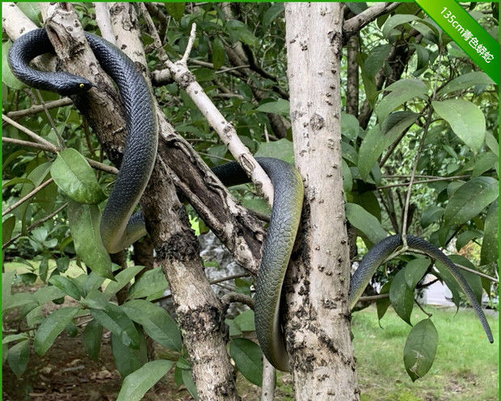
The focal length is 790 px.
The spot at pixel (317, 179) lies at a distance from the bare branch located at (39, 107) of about 460 millimetres.
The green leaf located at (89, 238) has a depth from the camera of 830 millimetres.
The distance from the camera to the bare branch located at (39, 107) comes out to 1055 millimetres.
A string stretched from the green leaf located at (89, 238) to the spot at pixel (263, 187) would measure 193 millimetres.
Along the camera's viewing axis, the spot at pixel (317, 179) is 772 millimetres out.
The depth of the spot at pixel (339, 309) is 751 millimetres.
